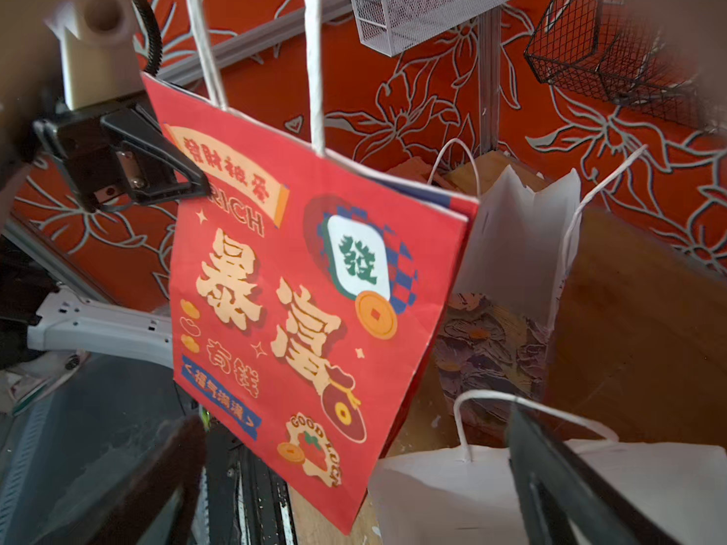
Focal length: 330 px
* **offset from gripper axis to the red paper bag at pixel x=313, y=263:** Left by 0.031 m, down by 0.022 m.
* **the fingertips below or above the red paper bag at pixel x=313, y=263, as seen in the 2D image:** Below.
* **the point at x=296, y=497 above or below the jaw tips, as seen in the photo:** Below.
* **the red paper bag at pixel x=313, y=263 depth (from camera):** 0.221 m.
